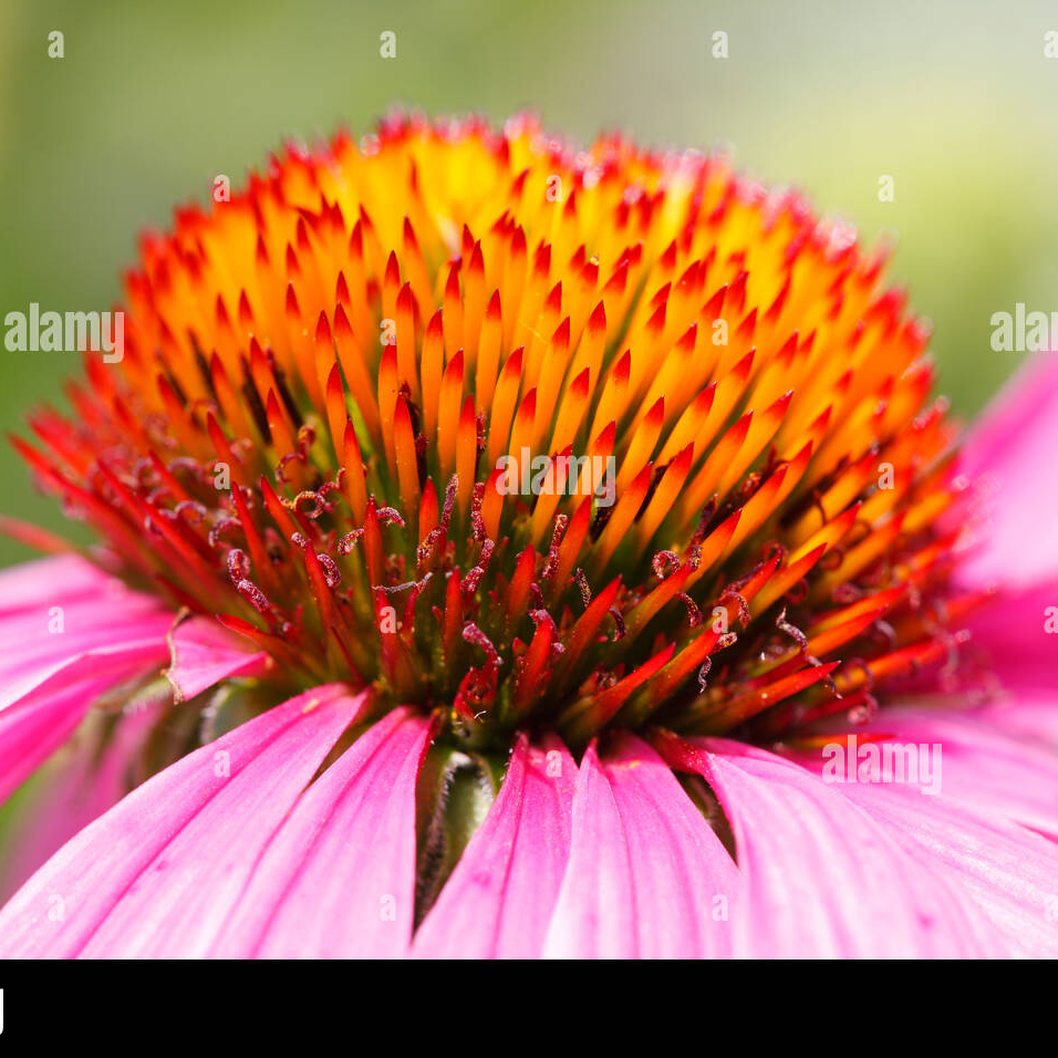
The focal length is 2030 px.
Estimate depth: the pink petal seen at (173, 846). Answer in a sentence. The estimated depth of the pink petal seen at (173, 846) from the camera is 6.8 cm.
